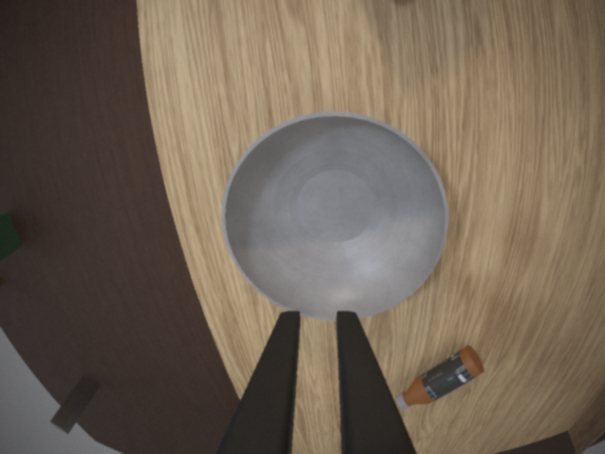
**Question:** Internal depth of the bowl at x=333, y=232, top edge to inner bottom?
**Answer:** 6.4 centimetres

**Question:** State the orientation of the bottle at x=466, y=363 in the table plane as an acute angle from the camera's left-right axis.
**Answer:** 49°

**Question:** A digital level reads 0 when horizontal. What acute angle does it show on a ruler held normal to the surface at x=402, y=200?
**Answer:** 59°

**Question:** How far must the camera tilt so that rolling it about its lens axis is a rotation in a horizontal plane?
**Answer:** 26°

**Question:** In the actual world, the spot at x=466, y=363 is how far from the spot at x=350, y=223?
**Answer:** 28.4 centimetres

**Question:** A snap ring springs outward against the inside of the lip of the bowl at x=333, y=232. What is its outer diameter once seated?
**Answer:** 21.4 centimetres

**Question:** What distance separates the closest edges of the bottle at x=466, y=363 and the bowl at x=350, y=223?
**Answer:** 19.4 centimetres

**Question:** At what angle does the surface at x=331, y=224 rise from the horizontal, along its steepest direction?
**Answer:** 0°

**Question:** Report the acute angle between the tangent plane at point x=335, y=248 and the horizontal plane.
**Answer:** 26°

